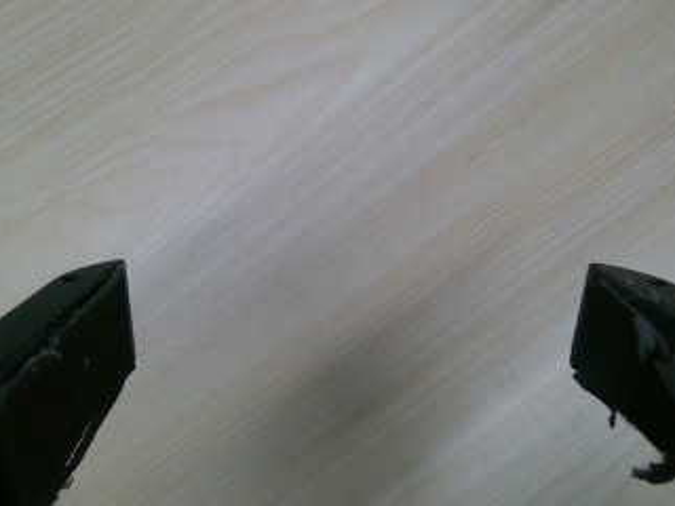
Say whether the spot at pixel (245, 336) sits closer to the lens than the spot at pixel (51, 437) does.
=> No
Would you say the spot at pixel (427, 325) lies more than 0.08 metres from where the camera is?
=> Yes
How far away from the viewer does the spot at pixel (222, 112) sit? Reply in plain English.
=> 0.172 metres, roughly.
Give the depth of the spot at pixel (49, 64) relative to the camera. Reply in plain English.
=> I'd say 0.180 metres.
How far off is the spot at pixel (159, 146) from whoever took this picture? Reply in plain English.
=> About 0.170 metres.
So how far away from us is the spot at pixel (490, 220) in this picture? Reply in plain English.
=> Its depth is about 0.160 metres.
